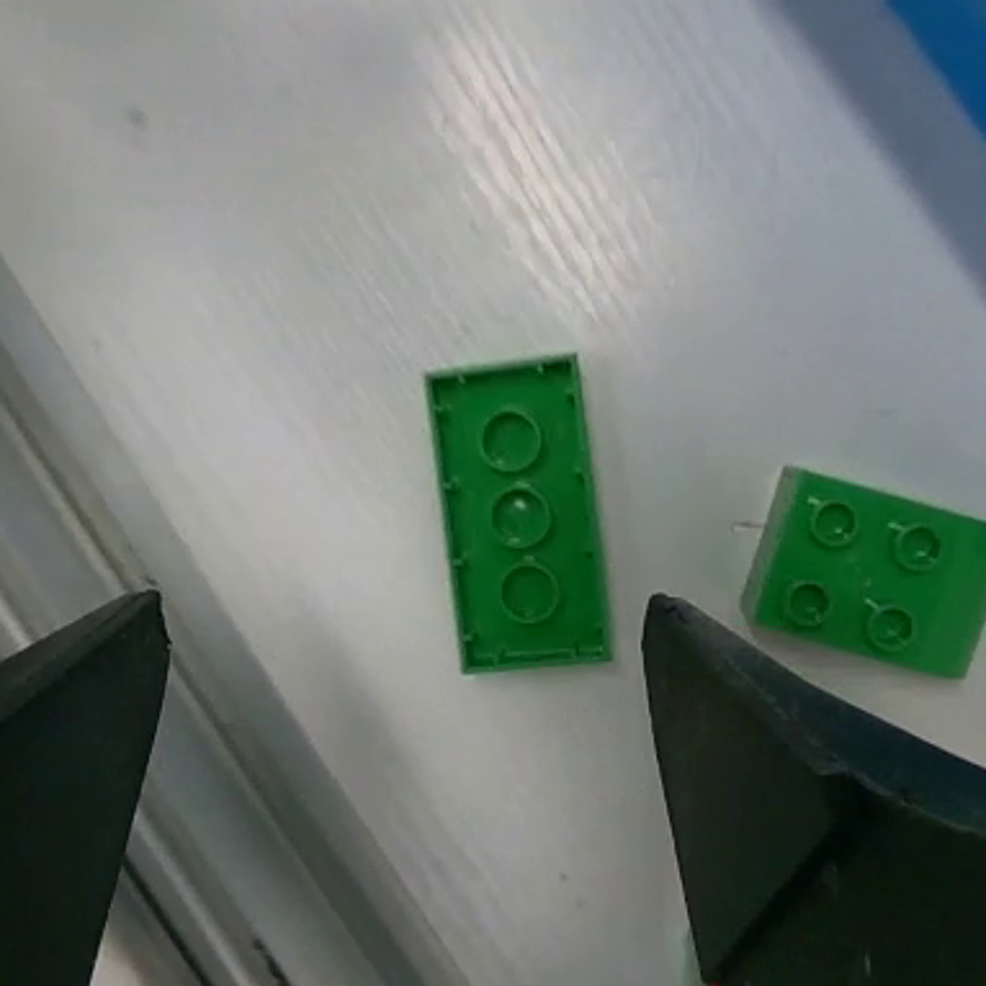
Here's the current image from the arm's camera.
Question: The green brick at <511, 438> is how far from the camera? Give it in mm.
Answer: Around 214 mm.

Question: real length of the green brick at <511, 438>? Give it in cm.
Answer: That's around 6.4 cm.

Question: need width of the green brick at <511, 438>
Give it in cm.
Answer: Best guess: 3.1 cm.

